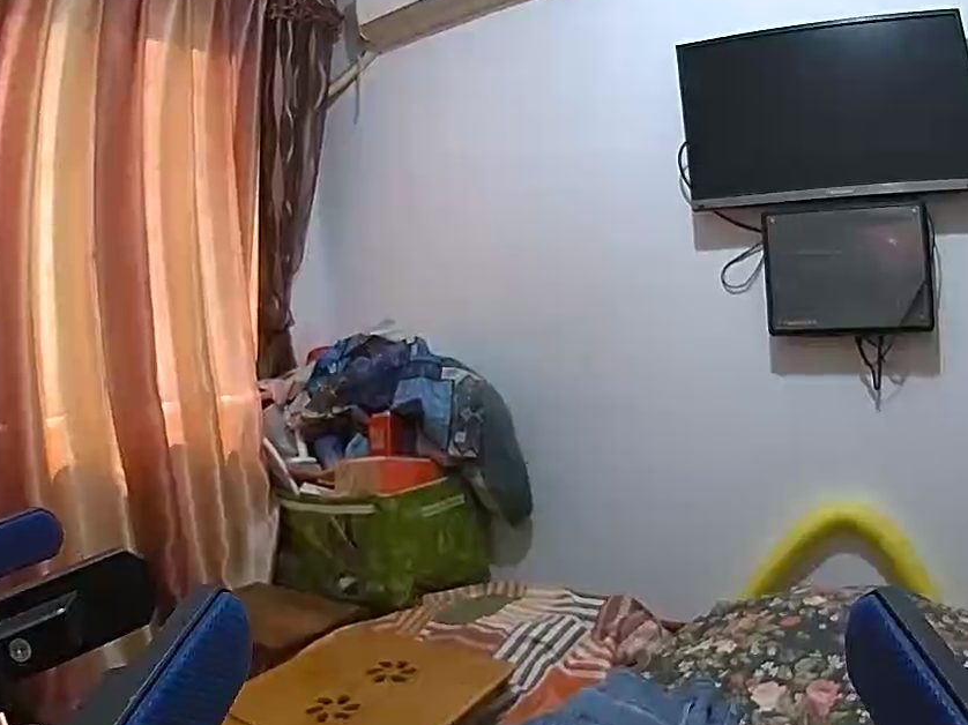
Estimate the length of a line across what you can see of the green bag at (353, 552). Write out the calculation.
True size: about 62.0 cm
Endpoints: (276, 562), (487, 535)
Apparent size = sqrt((487 - 276)^2 + (562 - 535)^2) = 213 px
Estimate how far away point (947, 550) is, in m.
1.49
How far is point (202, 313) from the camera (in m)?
1.84
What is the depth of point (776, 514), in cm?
170.4
